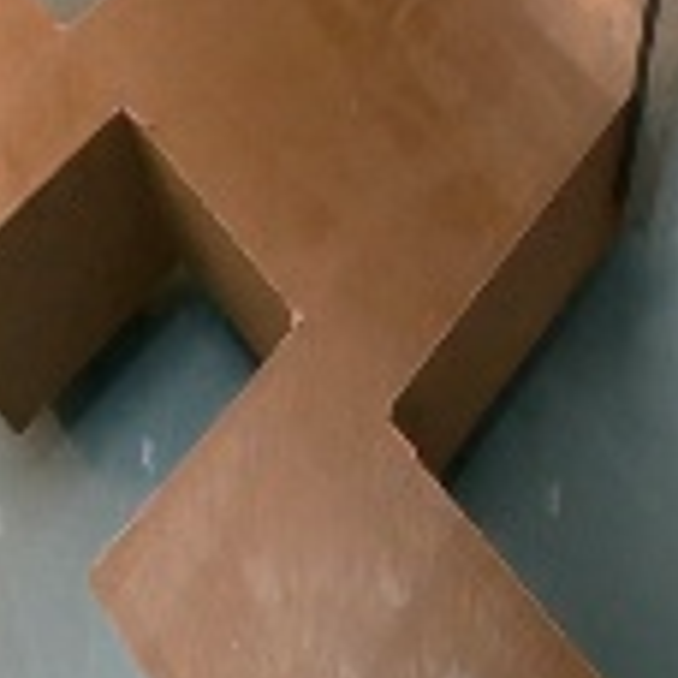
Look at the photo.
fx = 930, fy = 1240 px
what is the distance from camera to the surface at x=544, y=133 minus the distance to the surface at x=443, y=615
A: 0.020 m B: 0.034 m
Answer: A
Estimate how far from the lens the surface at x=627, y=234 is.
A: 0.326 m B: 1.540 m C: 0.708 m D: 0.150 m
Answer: D
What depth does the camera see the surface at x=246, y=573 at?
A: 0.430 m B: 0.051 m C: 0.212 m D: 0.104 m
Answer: D
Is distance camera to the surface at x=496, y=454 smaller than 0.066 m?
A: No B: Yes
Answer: A
